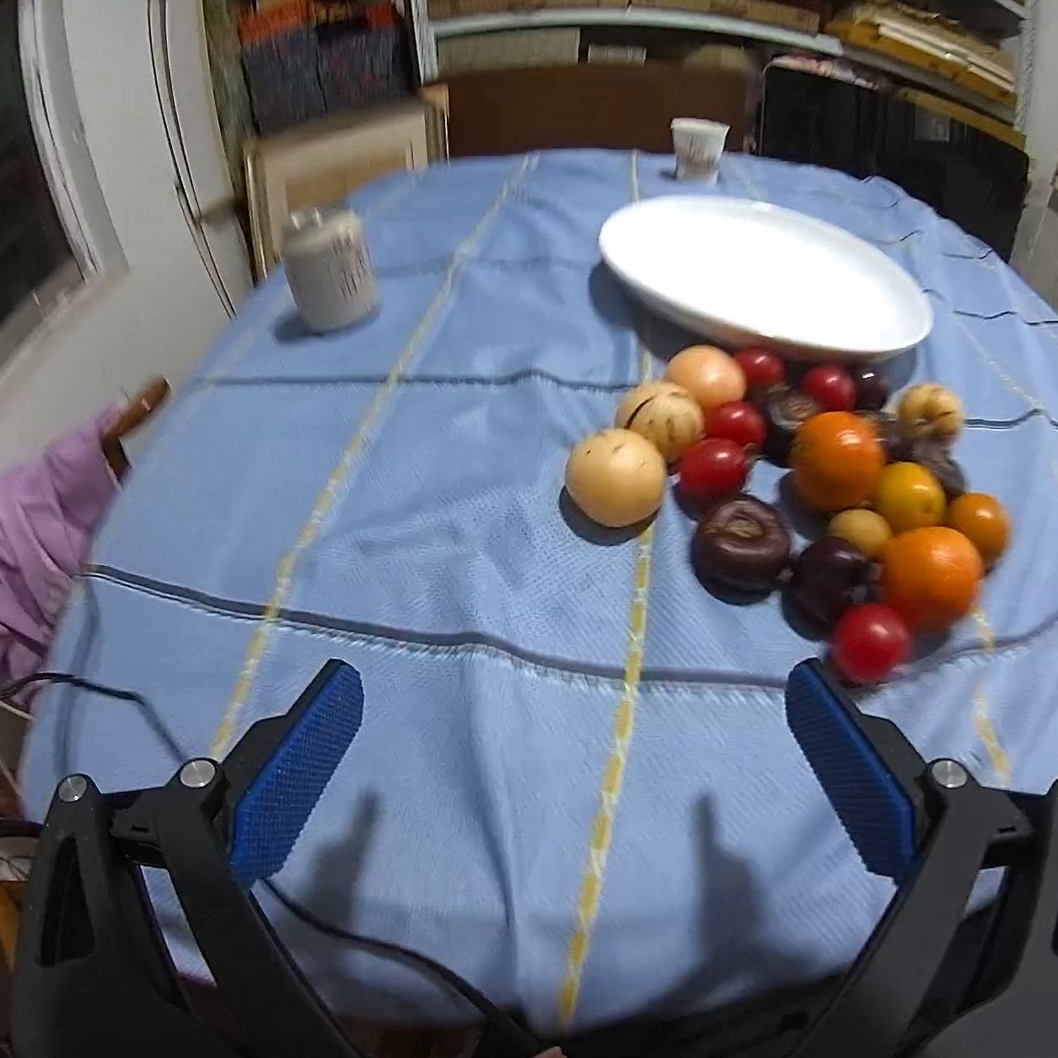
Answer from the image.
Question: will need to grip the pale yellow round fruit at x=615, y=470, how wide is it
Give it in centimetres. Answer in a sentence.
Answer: The physical width of the pale yellow round fruit at x=615, y=470 comes out to 4.2 cm.

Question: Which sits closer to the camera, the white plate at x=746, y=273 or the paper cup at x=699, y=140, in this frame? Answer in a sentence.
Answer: When the white plate at x=746, y=273 and the paper cup at x=699, y=140 are compared by distance to the camera, the closer is the white plate.

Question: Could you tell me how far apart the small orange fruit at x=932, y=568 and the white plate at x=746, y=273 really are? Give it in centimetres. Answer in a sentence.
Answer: The real-world distance between the small orange fruit at x=932, y=568 and the white plate at x=746, y=273 is approximately 29.5 cm.

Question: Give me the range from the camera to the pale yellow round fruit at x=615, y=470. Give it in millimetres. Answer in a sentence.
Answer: The distance between the lens and the pale yellow round fruit at x=615, y=470 is 207 mm.

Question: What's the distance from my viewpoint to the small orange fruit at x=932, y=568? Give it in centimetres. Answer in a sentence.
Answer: Seen from the camera, the small orange fruit at x=932, y=568 lies at a depth of 15.7 cm.

